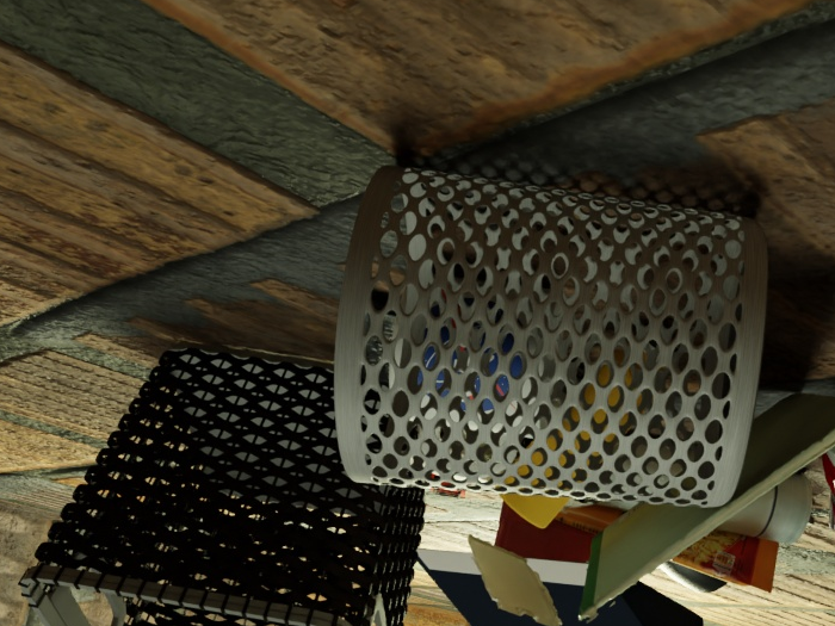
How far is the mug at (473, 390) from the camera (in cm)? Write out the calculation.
Opposite edges: (473, 263), (473, 488)
Real size ≈ 13.8 cm
Size in the image = 488 − 263 = 225 px
Focal length ≈ 1090 px
Distance from the camera = focal length × real size / size in the image = 1090 × 13.8 / 225 = 66.9 cm
